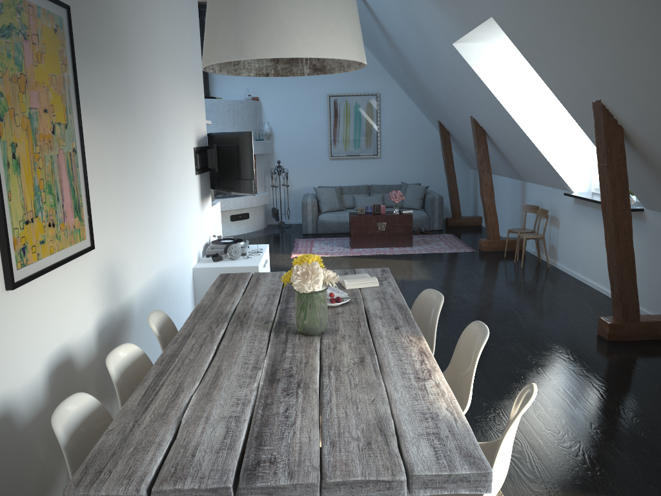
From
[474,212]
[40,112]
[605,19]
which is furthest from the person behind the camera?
[474,212]

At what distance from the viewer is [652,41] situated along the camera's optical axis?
10.3 feet

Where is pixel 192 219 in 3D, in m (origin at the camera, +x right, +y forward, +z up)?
(-1.28, 5.32, 0.26)

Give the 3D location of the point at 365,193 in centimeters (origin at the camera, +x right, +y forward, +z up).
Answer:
(62, 1035, 99)

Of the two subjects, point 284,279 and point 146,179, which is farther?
point 146,179

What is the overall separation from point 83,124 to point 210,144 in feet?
10.9

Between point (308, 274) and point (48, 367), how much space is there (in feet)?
3.93

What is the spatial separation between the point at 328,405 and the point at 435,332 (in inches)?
48.6

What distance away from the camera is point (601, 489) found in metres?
2.69

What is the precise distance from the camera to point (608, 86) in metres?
3.95

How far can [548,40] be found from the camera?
4187 mm

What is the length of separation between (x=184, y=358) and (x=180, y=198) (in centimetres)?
275

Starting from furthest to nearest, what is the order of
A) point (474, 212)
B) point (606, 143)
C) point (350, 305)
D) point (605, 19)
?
1. point (474, 212)
2. point (606, 143)
3. point (605, 19)
4. point (350, 305)

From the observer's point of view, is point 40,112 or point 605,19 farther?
point 605,19

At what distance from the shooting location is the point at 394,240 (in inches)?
334

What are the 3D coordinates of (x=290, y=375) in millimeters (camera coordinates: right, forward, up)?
(-152, 2159, -481)

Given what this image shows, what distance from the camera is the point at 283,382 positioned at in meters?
2.10

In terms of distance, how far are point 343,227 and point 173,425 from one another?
809 centimetres

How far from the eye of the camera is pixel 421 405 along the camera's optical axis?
1894 mm

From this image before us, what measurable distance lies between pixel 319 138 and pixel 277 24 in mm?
8790

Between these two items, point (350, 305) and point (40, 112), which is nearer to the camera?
point (40, 112)

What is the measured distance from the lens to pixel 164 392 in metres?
2.04

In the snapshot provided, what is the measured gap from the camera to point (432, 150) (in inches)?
428
